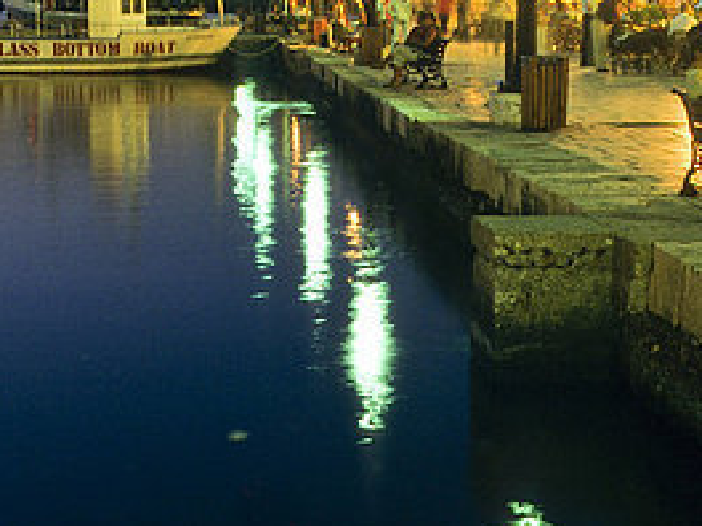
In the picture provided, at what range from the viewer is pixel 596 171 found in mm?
9906

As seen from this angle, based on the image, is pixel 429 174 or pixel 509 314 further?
pixel 429 174

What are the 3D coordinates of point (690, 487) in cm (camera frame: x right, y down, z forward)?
(152, 101, 605)

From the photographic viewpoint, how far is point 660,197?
870 centimetres

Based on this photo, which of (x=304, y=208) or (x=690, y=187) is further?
(x=304, y=208)

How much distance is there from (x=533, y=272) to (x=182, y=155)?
13.0m

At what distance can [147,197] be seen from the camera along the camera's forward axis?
1575 centimetres

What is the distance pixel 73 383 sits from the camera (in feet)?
26.8

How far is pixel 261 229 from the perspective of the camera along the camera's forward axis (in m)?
13.5

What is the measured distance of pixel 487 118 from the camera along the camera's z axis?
50.3 feet

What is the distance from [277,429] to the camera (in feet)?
23.7

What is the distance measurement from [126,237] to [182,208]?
179 centimetres

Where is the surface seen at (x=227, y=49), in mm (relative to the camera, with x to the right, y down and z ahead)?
(-3782, -6593, 42108)

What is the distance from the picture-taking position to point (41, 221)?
14.2 meters

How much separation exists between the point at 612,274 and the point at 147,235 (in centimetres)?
699

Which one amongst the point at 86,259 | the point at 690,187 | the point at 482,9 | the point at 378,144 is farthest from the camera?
the point at 482,9

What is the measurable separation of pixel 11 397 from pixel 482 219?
2.83 metres

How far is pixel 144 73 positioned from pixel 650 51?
1914 centimetres

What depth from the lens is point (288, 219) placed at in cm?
1407

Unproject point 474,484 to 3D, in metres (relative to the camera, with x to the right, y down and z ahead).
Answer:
(0.58, 1.03, 6.36)

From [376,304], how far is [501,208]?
1.33 metres

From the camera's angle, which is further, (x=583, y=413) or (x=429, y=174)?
(x=429, y=174)

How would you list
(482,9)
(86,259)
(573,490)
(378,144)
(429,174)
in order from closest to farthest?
(573,490)
(86,259)
(429,174)
(378,144)
(482,9)
